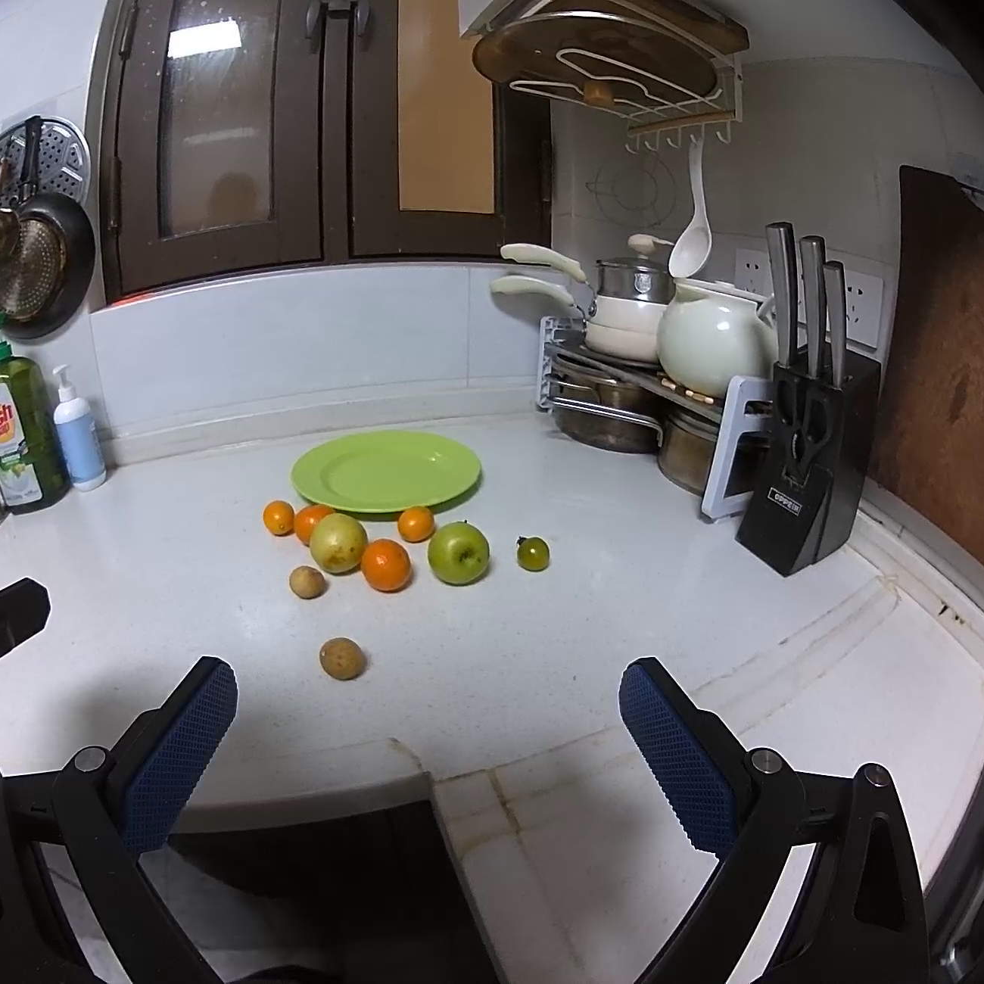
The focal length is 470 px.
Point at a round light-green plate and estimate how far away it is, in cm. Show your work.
Position in the image: (377, 469)
Opposite edges: (291, 476), (480, 467)
Apparent span = √((480 − 291)² + (476 − 467)²) = 189 px
Actual span ≈ 22.0 cm
Depth = focal length × actual span ÷ apparent span = 470 × 22.0 ÷ 189 = 54.7 cm
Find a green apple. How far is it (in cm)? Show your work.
Position in the image: (457, 551)
Opposite edges: (436, 532), (480, 576)
Apparent span = √((480 − 436)² + (576 − 532)²) = 62 px
Actual span ≈ 5.0 cm
Depth = focal length × actual span ÷ apparent span = 470 × 5.0 ÷ 62 = 37.9 cm
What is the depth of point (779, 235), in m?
0.247
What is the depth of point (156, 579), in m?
0.385
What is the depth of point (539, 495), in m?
0.519
